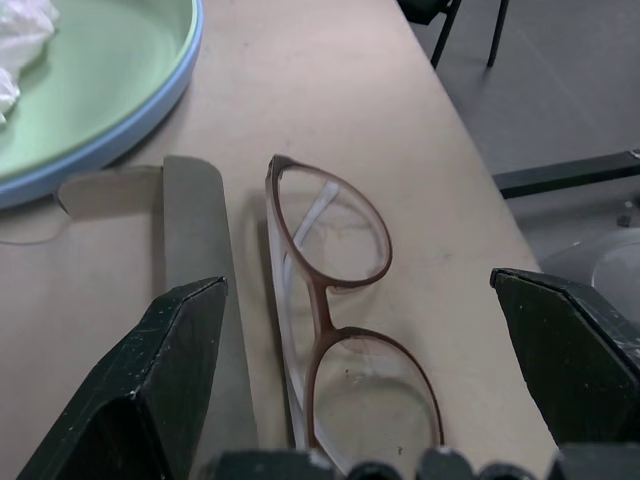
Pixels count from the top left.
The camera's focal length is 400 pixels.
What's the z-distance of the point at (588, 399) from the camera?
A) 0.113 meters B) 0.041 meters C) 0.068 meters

C) 0.068 meters

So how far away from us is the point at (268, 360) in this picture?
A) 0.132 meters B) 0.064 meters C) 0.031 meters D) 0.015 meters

A) 0.132 meters

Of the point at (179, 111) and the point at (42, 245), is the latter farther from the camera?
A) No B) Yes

A) No

